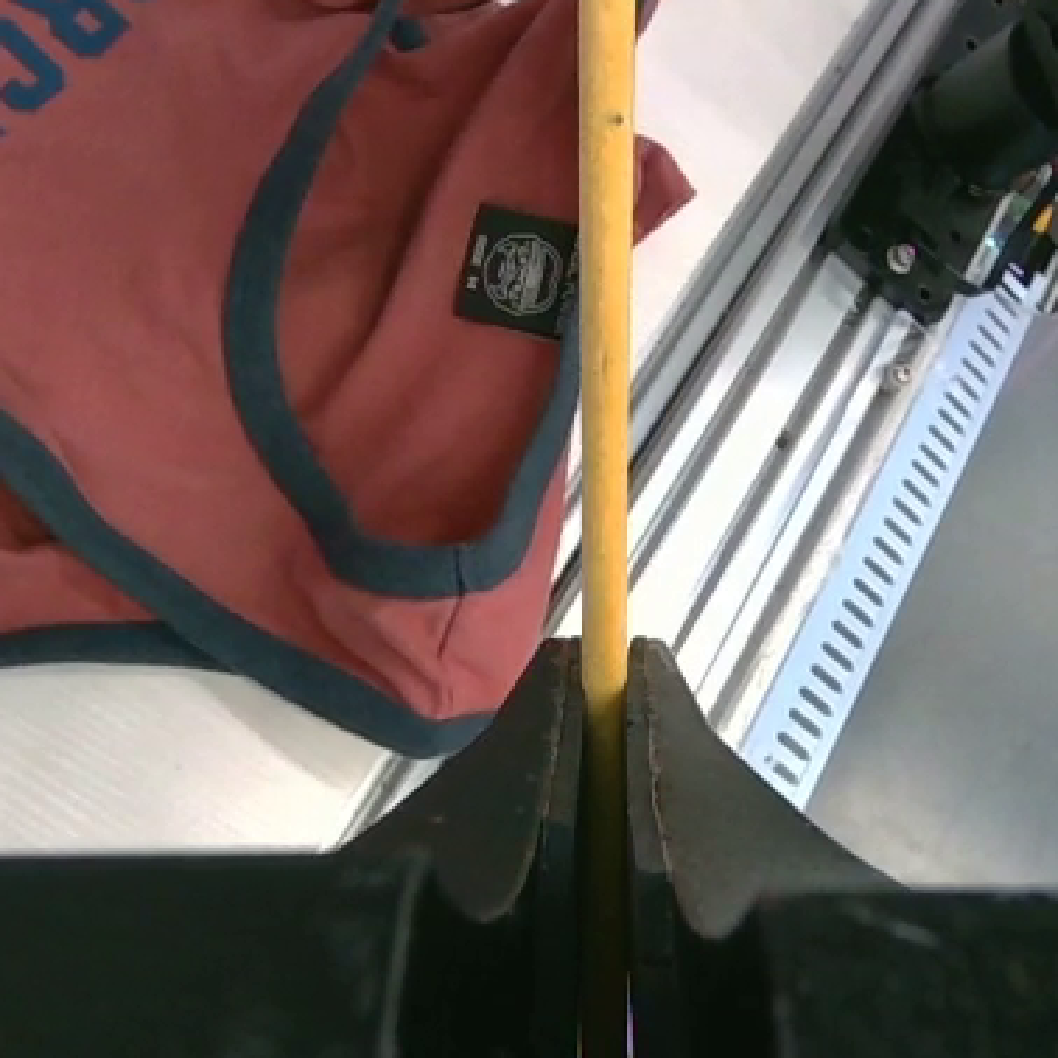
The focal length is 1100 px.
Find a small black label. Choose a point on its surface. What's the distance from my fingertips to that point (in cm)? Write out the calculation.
Where the fingertips would meet: at (603, 666), depth ≈ 14.9 cm
Small black label: at (522, 264), depth ≈ 36.3 cm
Forward = object depth - fingertip depth = 36.3 - 14.9 = 21.4 cm
Right of the fingertips ≈ -2.6 cm
Down from the fingertips ≈ -10.6 cm
Distance = √(forward² + right² + down²) = √(21.4² + (-2.6)² + (-10.6)²) = 24.0 cm
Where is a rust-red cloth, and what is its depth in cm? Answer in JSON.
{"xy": [130, 186], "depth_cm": 32.6}
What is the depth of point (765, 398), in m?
0.465
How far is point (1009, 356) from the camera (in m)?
0.534
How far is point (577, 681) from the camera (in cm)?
12.4
